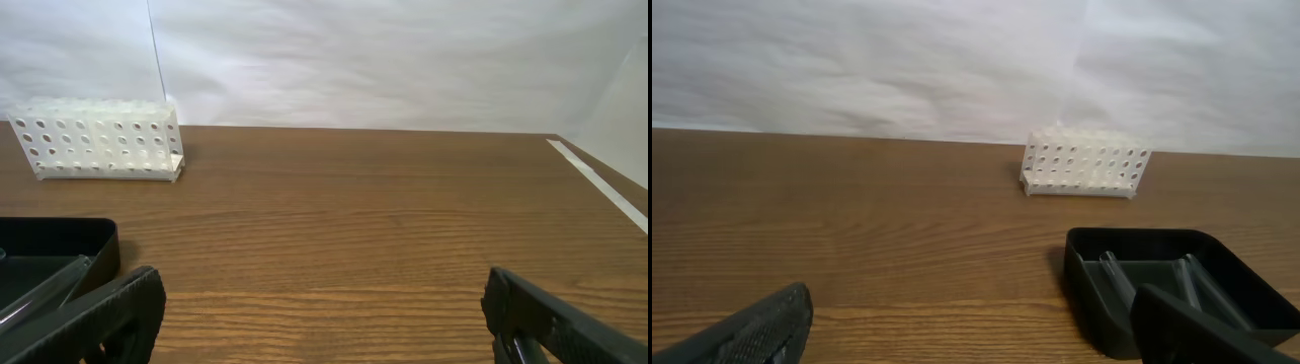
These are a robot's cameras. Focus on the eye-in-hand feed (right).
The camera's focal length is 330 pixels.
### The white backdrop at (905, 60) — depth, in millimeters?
approx. 560 mm

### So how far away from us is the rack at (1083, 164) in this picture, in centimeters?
approx. 49 cm

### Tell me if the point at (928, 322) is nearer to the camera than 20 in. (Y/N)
Y

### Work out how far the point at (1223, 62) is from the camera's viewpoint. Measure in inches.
approx. 25 in

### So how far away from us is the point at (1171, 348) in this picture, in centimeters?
approx. 8 cm

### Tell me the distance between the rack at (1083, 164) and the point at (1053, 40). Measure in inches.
approx. 9 in

